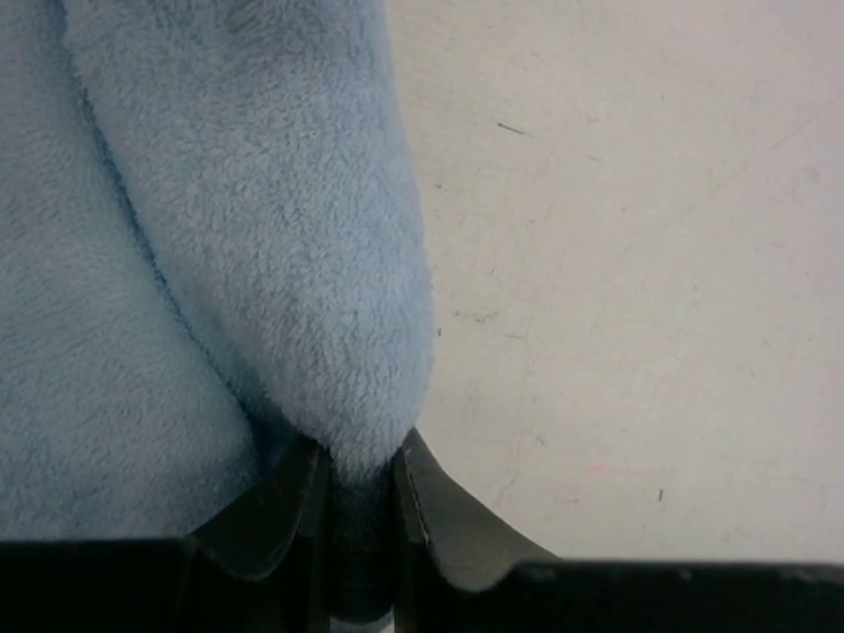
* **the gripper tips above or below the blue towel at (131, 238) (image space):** below
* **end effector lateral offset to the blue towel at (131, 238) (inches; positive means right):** -2
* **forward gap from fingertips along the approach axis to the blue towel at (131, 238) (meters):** 0.03
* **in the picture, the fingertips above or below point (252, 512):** above
